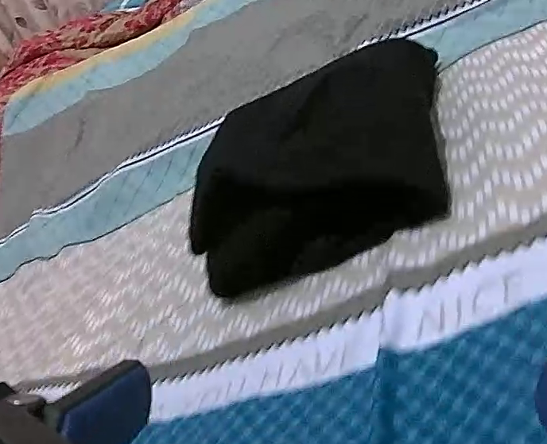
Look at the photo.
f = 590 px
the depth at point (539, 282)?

26.6 cm

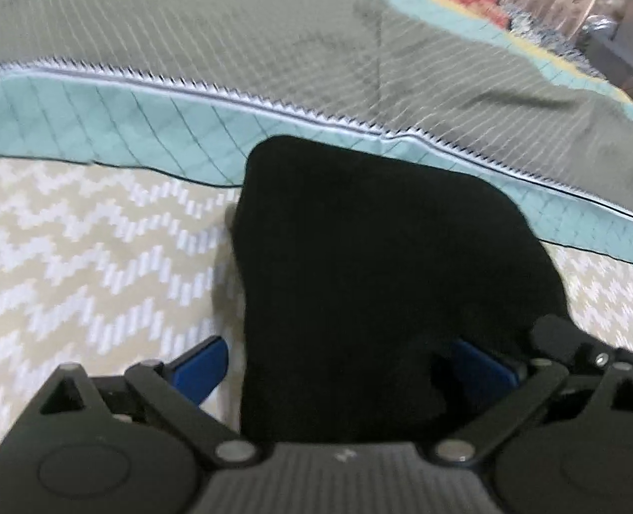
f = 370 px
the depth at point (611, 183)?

38.9 cm

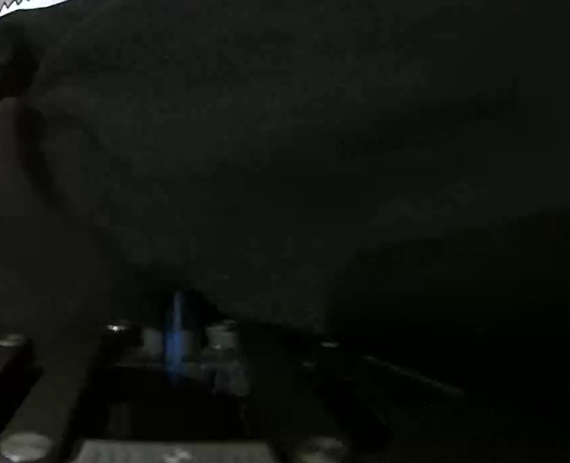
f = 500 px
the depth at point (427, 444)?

6.1 cm

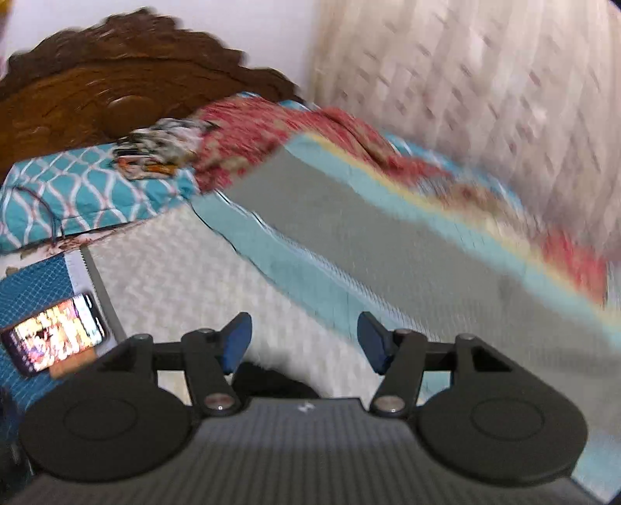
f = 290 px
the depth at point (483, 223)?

51.2 cm

